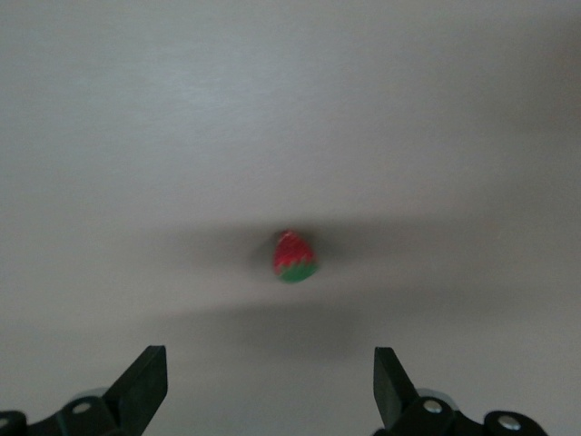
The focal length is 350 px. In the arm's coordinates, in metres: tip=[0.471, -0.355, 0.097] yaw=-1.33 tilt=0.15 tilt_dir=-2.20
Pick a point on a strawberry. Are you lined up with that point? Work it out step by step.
Strawberry: at (295, 261)
Spot straight below the gripper: (266, 280)
Error right in the picture ≈ 0.019 m
Error up in the picture ≈ 0.022 m
Picture right, in the arm's axes = (cos(yaw), sin(yaw)) = (cos(-1.33), sin(-1.33)) = (0.238, -0.971)
Picture up, in the arm's axes = (-sin(yaw), cos(yaw)) = (0.971, 0.238)
Move = error right × picture right + error up × picture up = 0.019 × (0.238, -0.971) + 0.022 × (0.971, 0.238) = (0.026, -0.013) m
Target = tip + move = (0.471, -0.355) + (0.026, -0.013) = (0.497, -0.368) m
Distance to move = √(0.026² + (-0.013)²) = 0.029 m
Lined up (within 0.02 m)? 0.029 ≥ 0.02, so no
